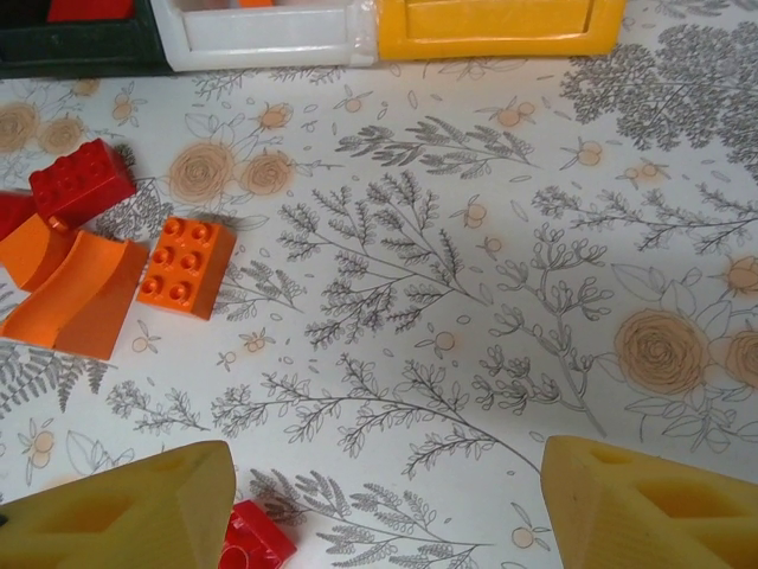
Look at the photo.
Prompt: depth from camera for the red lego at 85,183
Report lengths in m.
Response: 0.256m

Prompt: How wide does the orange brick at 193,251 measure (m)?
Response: 0.035m

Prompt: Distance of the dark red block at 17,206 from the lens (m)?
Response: 0.259m

